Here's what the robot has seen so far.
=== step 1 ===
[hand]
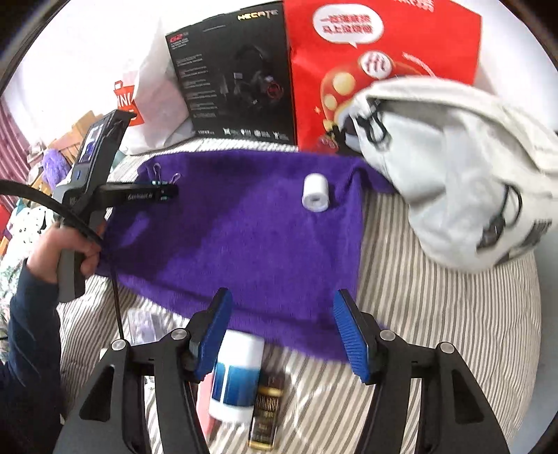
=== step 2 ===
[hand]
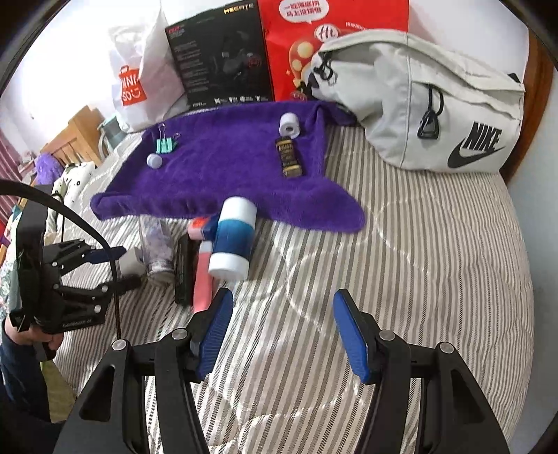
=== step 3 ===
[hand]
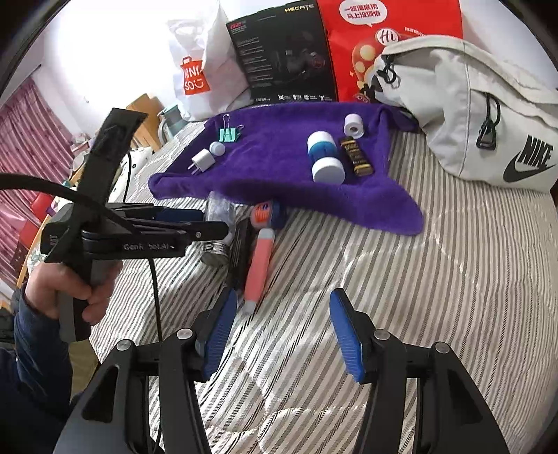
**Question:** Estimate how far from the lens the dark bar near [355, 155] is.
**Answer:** Maybe 24.6 cm.

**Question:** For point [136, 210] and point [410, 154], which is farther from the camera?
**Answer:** The farther one is point [410, 154].

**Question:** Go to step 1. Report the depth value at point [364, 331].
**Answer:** I'd estimate 7.8 cm.

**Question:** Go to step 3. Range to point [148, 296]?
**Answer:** Roughly 22.6 cm.

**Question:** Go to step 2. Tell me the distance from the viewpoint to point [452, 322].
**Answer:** Estimated at 14.7 cm.

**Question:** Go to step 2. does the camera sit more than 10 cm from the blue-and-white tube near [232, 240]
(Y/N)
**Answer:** Y.

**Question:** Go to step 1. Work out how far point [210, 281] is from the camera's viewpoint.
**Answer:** Around 20.9 cm.

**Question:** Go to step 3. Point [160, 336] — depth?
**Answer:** It's 19.1 cm away.

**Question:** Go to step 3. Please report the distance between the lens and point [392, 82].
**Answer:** Its depth is about 19.6 cm.

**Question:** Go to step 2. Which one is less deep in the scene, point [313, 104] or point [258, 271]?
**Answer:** The nearer one is point [258, 271].

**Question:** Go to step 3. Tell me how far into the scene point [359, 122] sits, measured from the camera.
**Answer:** The depth is 26.2 cm.

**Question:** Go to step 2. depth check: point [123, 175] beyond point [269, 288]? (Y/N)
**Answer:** Y.

